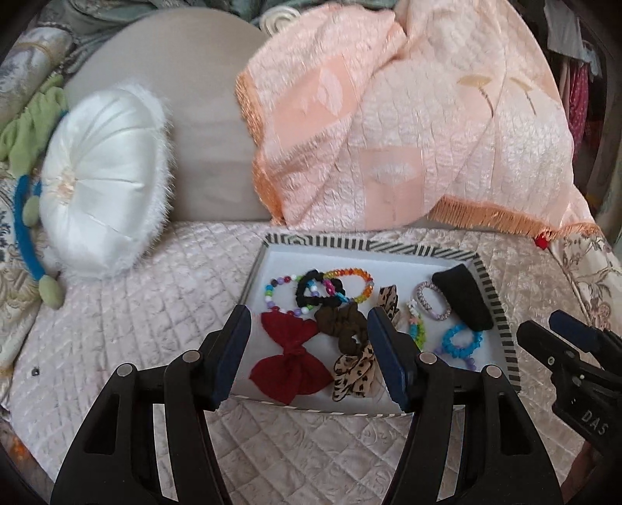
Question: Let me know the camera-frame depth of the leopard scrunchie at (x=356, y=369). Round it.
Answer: About 20 centimetres.

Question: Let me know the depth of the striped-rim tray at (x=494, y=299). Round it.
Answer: About 25 centimetres.

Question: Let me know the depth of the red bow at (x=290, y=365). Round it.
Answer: About 21 centimetres.

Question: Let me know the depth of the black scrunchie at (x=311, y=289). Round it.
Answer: About 30 centimetres.

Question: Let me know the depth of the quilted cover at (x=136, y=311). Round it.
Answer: About 29 centimetres.

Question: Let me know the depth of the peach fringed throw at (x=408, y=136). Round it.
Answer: About 31 centimetres.

